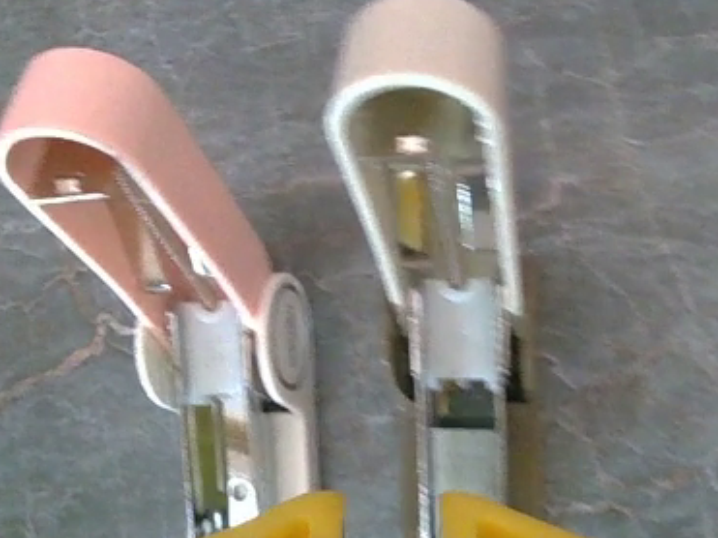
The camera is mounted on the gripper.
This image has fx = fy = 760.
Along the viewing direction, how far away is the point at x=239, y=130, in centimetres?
17.0
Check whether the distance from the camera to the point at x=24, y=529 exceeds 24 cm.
No.
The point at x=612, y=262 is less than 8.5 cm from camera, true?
No.
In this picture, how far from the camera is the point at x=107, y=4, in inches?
7.1
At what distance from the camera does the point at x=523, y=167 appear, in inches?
6.1
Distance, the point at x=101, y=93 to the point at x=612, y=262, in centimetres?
9.9
